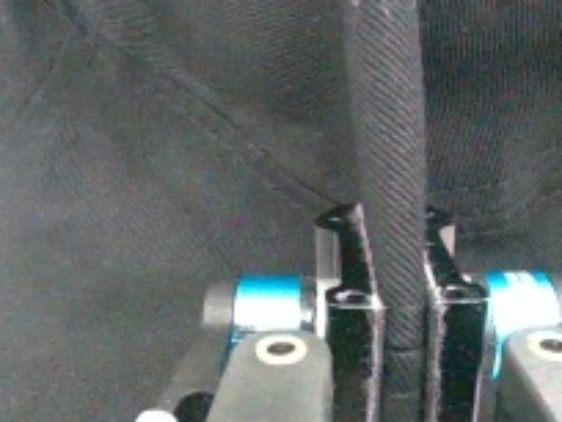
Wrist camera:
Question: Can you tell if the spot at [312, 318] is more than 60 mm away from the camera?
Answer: yes

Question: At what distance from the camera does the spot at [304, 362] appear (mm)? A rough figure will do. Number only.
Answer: 71

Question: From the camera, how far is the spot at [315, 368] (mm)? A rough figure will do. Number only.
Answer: 70

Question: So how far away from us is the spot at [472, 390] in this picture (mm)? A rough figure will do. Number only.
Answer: 83

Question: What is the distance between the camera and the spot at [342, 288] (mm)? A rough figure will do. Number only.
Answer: 86

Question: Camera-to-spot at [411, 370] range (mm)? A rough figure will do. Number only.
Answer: 85

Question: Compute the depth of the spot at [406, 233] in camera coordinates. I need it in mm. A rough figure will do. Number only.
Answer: 85

